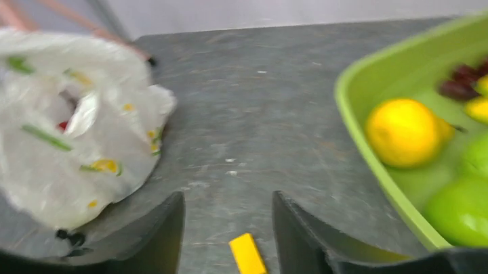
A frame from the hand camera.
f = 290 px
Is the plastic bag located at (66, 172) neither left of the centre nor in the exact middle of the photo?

no

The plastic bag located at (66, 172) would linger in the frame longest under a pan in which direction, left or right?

left

